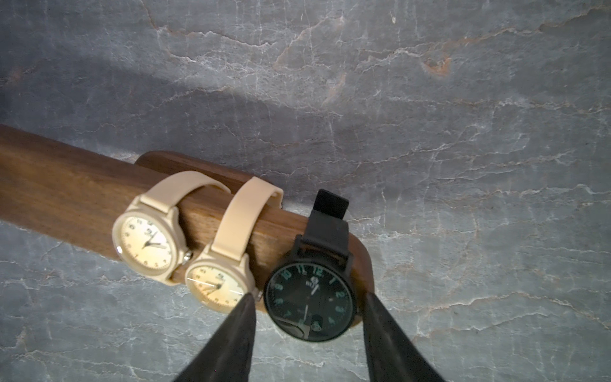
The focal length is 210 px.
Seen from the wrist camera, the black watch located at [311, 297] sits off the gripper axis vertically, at 8 millimeters up.
